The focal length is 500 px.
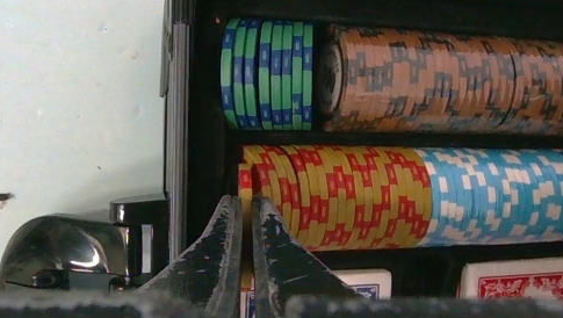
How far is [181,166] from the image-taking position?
0.507 ft

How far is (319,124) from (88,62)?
93 millimetres

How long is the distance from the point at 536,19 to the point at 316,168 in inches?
4.36

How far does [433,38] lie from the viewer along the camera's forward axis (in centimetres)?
18.7

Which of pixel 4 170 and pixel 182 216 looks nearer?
pixel 182 216

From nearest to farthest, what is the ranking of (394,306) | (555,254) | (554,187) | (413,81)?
1. (394,306)
2. (413,81)
3. (554,187)
4. (555,254)

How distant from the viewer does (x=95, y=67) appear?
0.191 metres

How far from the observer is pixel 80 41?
0.189m

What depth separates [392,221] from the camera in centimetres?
18.1

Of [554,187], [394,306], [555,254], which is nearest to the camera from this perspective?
[394,306]

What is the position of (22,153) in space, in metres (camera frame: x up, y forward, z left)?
(0.002, 0.186, 0.100)

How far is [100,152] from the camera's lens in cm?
19.4

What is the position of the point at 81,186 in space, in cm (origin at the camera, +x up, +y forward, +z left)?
(-1.1, 19.3, 7.9)

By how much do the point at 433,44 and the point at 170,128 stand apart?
0.100 m

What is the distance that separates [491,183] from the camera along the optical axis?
19.2 cm

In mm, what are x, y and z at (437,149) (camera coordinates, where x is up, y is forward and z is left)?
(4, 200, -61)

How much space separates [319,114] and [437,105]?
4.2 cm

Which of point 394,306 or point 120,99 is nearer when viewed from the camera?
point 394,306

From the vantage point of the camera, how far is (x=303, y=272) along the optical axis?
8.9 cm

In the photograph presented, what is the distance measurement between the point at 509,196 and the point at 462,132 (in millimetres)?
30

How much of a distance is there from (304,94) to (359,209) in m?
0.044

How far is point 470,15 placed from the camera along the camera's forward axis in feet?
0.639

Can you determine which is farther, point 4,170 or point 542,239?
point 542,239
